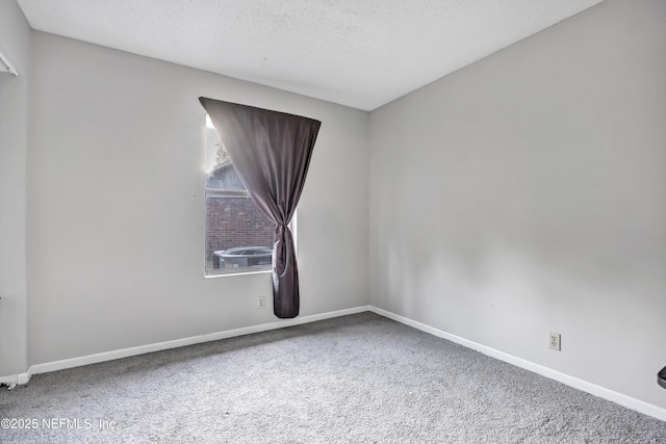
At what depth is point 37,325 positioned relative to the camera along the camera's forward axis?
2373mm

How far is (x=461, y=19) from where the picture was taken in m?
2.24

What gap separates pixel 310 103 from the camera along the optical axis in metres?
3.60

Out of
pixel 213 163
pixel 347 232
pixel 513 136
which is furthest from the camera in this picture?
pixel 347 232

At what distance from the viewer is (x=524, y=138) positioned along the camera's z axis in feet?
8.10

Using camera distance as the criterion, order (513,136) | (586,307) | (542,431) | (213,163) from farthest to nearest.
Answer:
(213,163), (513,136), (586,307), (542,431)

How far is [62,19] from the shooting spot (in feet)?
7.34

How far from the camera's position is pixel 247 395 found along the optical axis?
2.09 meters

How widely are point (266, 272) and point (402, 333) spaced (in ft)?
4.85

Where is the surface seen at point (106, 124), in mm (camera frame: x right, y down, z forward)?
(-1784, -771, 2578)

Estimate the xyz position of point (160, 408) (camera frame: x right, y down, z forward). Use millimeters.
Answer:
(-1024, 1107, 1944)

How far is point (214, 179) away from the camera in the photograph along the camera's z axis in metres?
3.13

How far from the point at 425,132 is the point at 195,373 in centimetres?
293

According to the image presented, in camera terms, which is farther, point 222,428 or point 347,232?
point 347,232

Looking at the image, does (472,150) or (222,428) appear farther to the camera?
(472,150)

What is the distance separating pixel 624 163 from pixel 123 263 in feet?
11.7

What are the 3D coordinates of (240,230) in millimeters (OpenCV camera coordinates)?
(-923, 83, 3277)

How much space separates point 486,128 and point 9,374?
393 cm

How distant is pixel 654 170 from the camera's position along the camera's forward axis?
186 centimetres

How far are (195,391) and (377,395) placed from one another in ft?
3.88

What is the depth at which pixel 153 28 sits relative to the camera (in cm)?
235

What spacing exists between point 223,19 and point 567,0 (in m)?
2.24

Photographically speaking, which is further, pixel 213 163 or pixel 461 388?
pixel 213 163
